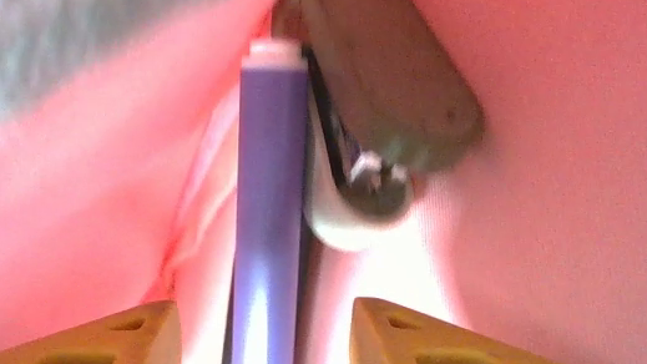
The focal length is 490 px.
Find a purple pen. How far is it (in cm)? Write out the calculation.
Position in the image: (267, 261)
Endpoints: (235, 241), (300, 246)
Span in the image = √((300 - 235)² + (246 - 241)²) = 65 px
True span ≈ 1.5 cm
Distance = focal length × true span / span in the image = 490 × 1.5 / 65 = 11.3 cm
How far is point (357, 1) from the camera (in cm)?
11.0
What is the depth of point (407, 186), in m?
0.109
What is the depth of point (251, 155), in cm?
10.9
